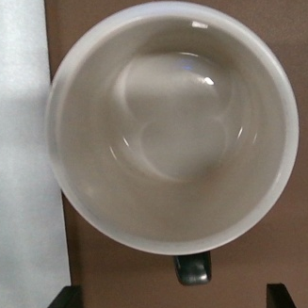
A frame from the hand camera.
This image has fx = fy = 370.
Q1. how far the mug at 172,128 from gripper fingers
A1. Approximately 0.098 m.

